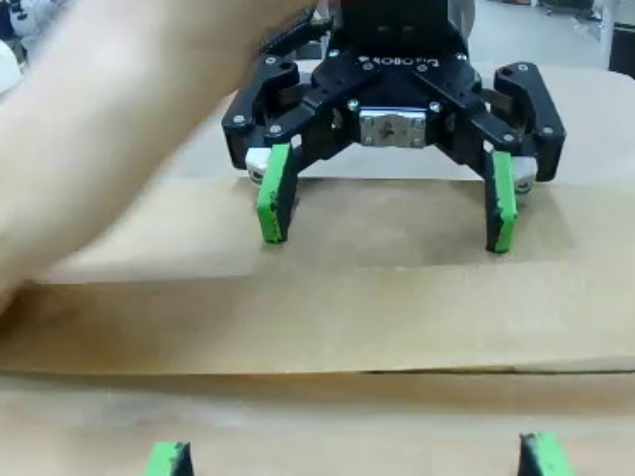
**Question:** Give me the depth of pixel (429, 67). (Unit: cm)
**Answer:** 25.7

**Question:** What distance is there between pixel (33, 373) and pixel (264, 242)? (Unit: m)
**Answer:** 0.107

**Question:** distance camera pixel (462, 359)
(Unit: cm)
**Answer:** 18.2

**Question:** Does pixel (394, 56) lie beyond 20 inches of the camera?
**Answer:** no

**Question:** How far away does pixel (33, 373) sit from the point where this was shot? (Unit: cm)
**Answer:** 20.3

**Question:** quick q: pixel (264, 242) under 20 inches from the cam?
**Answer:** yes

